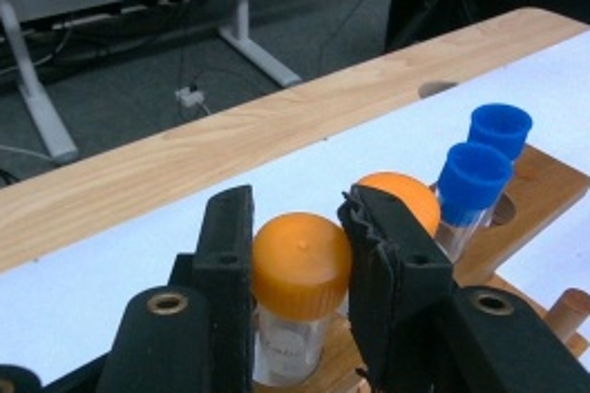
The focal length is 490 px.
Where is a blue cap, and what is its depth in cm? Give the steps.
Position in the image: (499, 128)
Endpoints: (471, 115), (524, 138)
Span in the image = sqrt((524 - 471)^2 + (138 - 115)^2) = 58 px
True span: about 1.6 cm
Distance from the camera = focal length * true span / span in the image = 490 * 1.6 / 58 = 13.5 cm
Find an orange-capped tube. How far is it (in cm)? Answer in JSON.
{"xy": [298, 246], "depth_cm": 8.6}
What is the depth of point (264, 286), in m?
0.085
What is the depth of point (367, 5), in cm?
208.4
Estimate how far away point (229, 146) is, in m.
0.367
